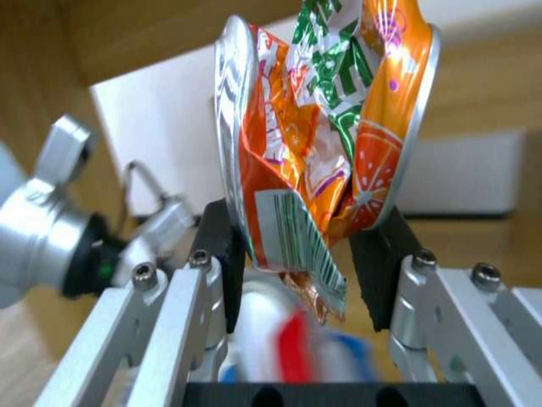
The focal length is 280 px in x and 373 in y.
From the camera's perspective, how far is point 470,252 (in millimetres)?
620

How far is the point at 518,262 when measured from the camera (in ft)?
1.868

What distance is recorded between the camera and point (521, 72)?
0.307 m

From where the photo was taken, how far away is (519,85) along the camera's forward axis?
31.1cm

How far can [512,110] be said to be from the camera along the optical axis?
1.051ft

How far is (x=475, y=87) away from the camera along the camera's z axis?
32.7 centimetres

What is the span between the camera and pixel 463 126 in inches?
13.54

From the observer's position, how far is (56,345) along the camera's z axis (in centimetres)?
77.5

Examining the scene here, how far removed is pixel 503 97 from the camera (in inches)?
12.60
